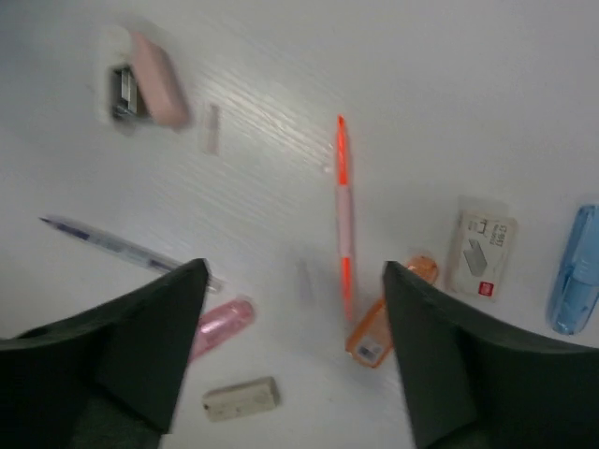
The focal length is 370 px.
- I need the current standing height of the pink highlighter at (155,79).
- Approximately 2 centimeters.
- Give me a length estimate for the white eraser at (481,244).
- Approximately 5 centimeters.
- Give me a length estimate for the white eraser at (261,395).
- Approximately 6 centimeters.
